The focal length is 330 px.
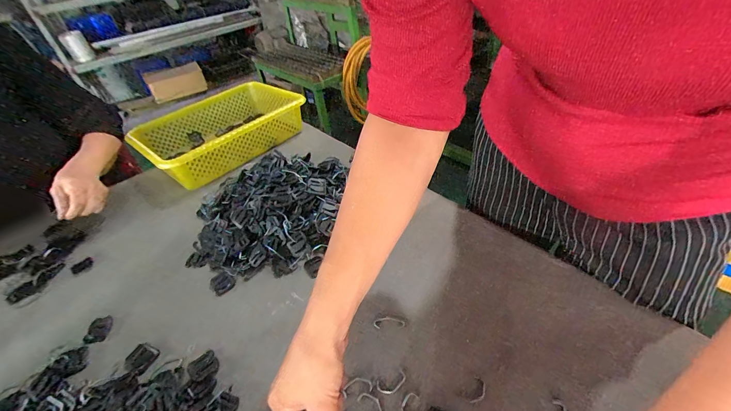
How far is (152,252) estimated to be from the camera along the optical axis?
22.87 inches

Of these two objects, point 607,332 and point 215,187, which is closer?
point 607,332

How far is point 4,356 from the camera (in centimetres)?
47.7

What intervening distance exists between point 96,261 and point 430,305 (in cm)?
56.1

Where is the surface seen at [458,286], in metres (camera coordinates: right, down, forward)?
(0.126, 0.110, 0.446)

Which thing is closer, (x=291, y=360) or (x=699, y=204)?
(x=291, y=360)

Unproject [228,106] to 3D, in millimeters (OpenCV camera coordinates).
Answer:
(-369, -269, 889)

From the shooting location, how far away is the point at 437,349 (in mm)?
384

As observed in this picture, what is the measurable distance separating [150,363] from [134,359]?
0.03m

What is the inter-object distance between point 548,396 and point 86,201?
0.75 meters

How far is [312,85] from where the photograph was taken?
1.46 meters

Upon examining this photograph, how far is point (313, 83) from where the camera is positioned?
1.46m

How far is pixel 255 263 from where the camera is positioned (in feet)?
1.65

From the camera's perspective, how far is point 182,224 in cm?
62.6

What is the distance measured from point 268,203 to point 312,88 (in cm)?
105.6

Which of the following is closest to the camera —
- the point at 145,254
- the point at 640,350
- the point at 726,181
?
the point at 726,181

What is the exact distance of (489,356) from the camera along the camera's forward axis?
1.216ft

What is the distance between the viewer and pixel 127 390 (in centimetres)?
36.8

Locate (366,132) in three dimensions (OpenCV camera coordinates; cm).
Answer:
(0.1, -7.1, 32.0)

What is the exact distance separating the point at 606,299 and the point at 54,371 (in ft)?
2.25

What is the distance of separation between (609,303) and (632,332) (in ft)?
0.12

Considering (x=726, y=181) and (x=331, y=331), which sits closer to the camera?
(x=331, y=331)

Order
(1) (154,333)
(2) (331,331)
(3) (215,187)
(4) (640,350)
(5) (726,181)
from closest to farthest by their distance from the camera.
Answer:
(2) (331,331), (5) (726,181), (4) (640,350), (1) (154,333), (3) (215,187)
